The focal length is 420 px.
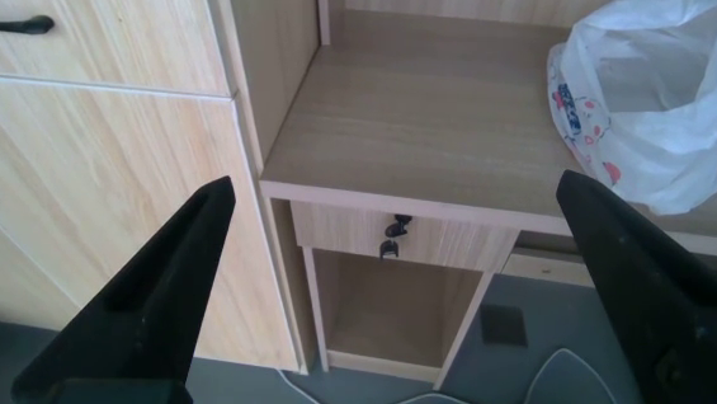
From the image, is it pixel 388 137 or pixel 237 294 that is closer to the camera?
pixel 388 137

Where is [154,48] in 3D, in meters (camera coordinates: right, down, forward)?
(-0.188, -0.140, 0.382)

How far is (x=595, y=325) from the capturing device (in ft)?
3.768

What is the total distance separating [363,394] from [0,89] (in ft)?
2.990

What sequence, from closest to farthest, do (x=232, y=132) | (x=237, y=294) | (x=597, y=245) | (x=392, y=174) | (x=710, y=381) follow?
(x=710, y=381)
(x=597, y=245)
(x=232, y=132)
(x=392, y=174)
(x=237, y=294)

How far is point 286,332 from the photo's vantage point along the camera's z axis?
80.9cm

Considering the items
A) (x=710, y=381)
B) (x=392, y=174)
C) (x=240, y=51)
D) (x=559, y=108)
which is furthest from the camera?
(x=559, y=108)

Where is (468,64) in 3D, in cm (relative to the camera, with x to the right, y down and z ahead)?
(17.7, -22.0, 67.3)

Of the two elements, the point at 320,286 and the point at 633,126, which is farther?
the point at 320,286

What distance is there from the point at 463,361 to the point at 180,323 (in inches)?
43.13

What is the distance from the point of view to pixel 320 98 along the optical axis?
1.977 feet

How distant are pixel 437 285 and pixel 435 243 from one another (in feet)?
1.736

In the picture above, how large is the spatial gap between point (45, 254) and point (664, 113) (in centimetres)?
91.4

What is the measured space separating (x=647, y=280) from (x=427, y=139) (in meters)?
0.474

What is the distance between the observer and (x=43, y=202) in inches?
23.52

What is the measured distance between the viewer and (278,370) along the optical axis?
3.404 feet

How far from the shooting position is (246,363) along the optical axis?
3.210 feet

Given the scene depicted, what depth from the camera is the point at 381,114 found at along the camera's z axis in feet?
1.908

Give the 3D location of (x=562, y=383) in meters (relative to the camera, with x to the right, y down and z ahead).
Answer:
(0.513, 0.454, 1.049)

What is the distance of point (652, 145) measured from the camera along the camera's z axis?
0.412 meters

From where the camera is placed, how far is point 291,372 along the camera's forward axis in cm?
104.2

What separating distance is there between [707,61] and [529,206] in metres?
0.341

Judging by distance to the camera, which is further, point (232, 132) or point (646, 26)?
point (646, 26)
